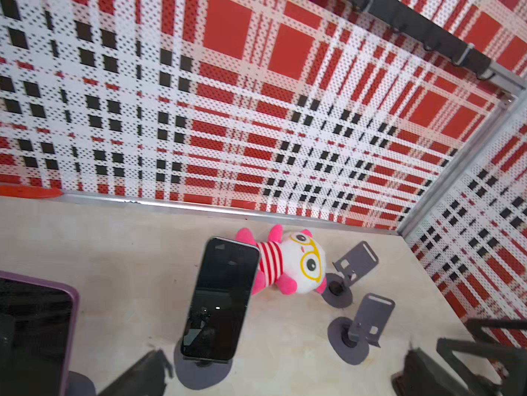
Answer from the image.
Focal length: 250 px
After spinning the image half a turn, is the purple case near (18, 349) on the left-hand side?
1: no 2: yes
Answer: 1
If the camera faces along -z, as in OpenGL, which would have the smaller z coordinate, the plush toy or the dark phone?
1: the dark phone 2: the plush toy
Answer: 2
If an ultrasonic sensor beside the lens pinged both, which echo would return last: the dark phone or the plush toy?
1: the dark phone 2: the plush toy
Answer: 2
To drag the purple case near (18, 349) toward the centre of the photo, which way should it be pulled, left or right?
1: right 2: left
Answer: 1
